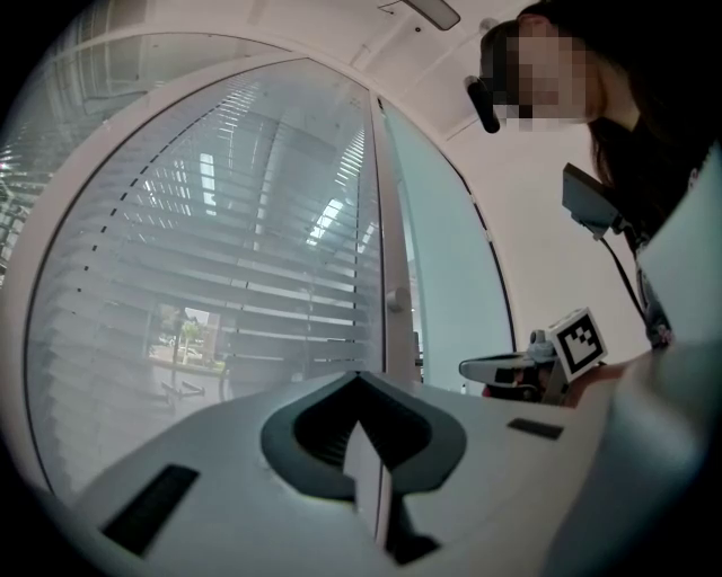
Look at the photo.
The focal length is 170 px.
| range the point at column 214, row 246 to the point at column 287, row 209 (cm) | 10.2 |
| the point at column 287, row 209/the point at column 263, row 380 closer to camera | point at column 263, row 380 |
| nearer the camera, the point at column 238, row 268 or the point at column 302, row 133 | point at column 238, row 268 |
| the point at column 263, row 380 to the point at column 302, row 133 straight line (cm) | 41.2 |
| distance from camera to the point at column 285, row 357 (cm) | 15.6 |
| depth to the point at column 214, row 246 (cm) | 14.4 |
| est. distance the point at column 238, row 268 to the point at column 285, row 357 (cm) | 10.4 |
